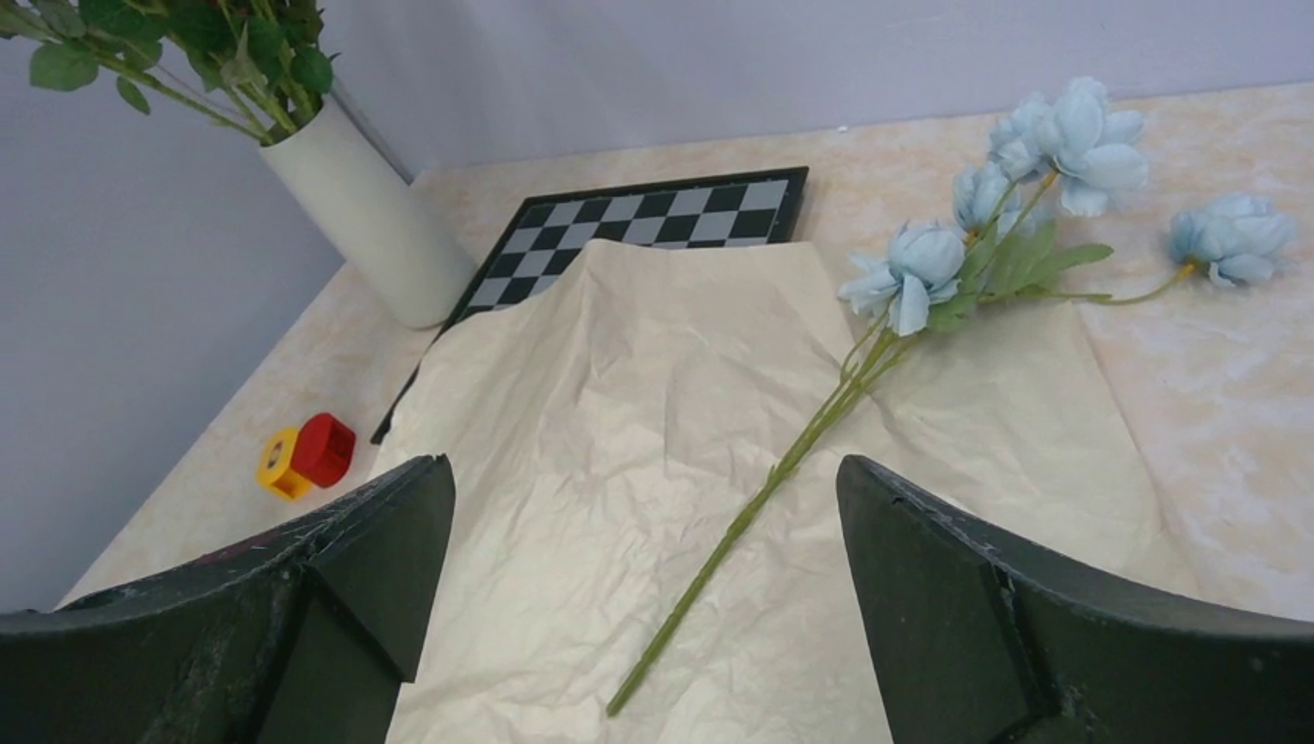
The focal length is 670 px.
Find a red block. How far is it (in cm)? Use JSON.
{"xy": [326, 440], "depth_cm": 58.2}
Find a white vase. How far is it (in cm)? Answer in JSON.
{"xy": [375, 220], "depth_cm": 59.2}
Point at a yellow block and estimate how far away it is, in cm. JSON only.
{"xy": [281, 479], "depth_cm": 58.0}
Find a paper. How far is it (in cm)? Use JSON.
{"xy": [614, 402], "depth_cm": 46.1}
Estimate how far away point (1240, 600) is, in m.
0.296
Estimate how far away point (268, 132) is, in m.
0.535
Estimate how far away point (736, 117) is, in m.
0.670
